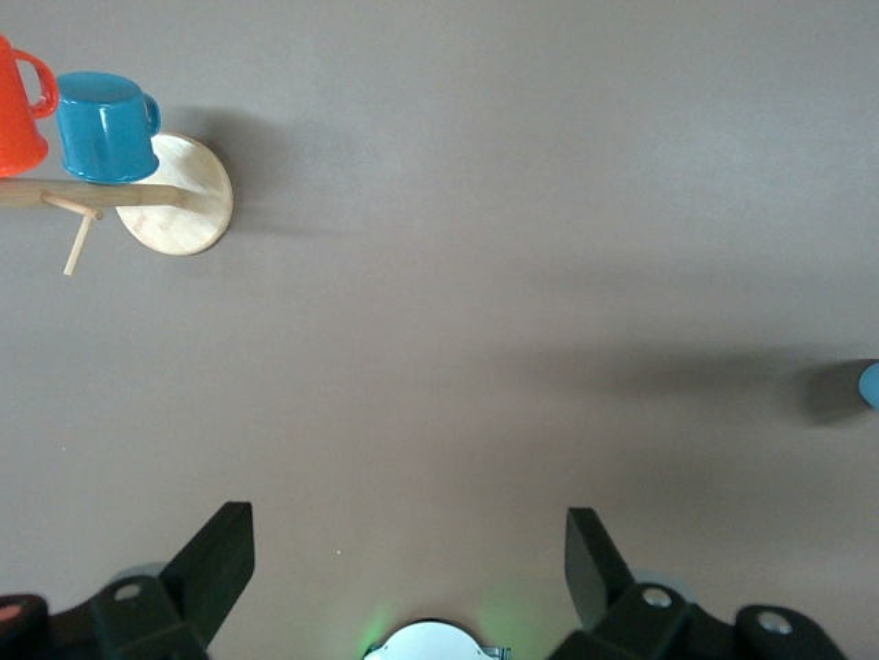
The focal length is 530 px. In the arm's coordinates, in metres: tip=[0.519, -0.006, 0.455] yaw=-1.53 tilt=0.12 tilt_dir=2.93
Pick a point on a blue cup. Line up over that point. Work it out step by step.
Blue cup: pixel (107, 120)
Going straight down, the gripper lands at: (446, 308)
Gap right in the image ~ -0.269 m
Gap up in the image ~ 0.184 m
Image right, in the arm's axes = (cos(yaw), sin(yaw)) = (cos(-1.53), sin(-1.53)) = (0.041, -0.999)
Image up, in the arm's axes = (-sin(yaw), cos(yaw)) = (0.999, 0.041)
Move = gap right * image right + gap up * image up = -0.269 * (0.041, -0.999) + 0.184 * (0.999, 0.041) = (0.173, 0.276) m
New position = tip + move = (0.519, -0.006) + (0.173, 0.276) = (0.692, 0.270) m
Length of the move = sqrt(0.173**2 + 0.276**2) = 0.326 m
Lined up before the move (within 0.02 m)? 0.326 >= 0.02, so no
